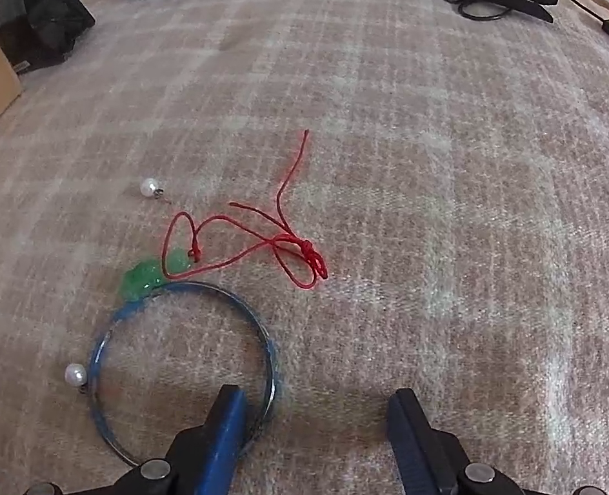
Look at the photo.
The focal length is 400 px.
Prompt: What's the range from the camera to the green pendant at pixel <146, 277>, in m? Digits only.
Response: 0.145

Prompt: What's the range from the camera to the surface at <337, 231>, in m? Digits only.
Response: 0.151

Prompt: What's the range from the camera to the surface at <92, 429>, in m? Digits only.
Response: 0.119

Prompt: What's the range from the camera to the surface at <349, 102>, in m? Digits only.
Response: 0.191

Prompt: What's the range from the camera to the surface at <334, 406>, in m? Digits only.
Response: 0.118

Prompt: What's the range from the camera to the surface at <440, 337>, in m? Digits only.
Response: 0.126

